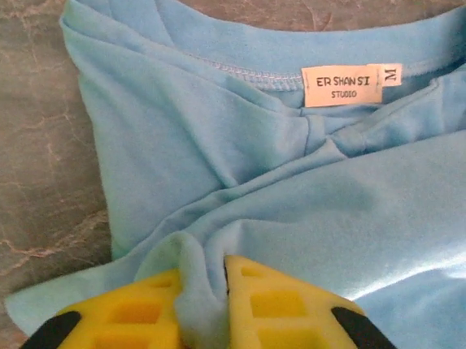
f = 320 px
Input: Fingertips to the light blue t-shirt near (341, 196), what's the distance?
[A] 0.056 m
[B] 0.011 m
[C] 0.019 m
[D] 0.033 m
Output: A
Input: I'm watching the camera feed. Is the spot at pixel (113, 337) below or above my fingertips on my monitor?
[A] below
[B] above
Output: A
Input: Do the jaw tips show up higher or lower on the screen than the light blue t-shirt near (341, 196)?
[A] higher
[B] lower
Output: B
